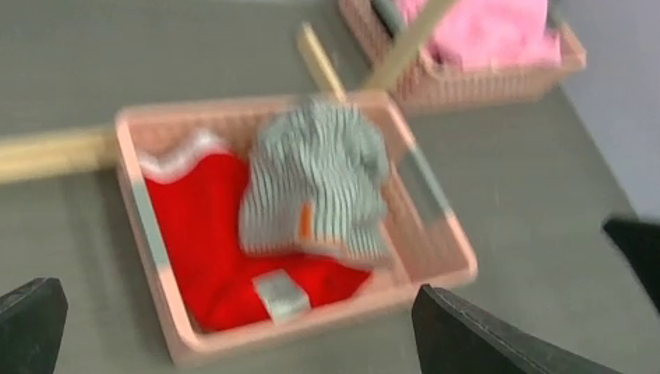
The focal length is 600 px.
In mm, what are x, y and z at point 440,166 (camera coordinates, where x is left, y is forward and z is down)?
(-129, 755, -23)

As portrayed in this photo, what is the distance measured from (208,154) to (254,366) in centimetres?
19.0

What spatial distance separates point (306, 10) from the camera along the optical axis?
80.7 centimetres

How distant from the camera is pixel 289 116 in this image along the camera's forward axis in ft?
1.63

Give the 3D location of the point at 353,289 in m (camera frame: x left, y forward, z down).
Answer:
(-0.020, 0.566, 0.096)

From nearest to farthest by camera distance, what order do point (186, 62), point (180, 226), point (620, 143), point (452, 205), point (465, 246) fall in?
point (180, 226) < point (465, 246) < point (186, 62) < point (452, 205) < point (620, 143)

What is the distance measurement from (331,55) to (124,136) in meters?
0.37

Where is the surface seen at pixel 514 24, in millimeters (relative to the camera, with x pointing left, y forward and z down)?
(-233, 829, -208)

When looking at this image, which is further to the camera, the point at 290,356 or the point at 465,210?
the point at 465,210

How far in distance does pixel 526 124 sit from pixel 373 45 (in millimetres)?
251

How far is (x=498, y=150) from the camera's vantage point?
82.4 cm

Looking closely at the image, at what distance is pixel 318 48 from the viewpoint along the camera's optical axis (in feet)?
2.44

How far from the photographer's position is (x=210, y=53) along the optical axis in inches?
27.04

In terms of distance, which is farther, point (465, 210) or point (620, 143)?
point (620, 143)

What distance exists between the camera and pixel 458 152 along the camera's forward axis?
2.577 ft

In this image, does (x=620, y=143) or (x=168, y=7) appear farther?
(x=620, y=143)

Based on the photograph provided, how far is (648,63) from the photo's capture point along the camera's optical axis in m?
0.93

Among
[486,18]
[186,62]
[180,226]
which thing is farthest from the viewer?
[486,18]

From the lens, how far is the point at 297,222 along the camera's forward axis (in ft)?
1.49

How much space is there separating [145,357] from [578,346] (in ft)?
1.58

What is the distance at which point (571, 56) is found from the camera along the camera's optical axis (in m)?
0.88

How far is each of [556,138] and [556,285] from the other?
0.807 feet

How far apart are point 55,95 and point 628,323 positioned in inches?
27.41
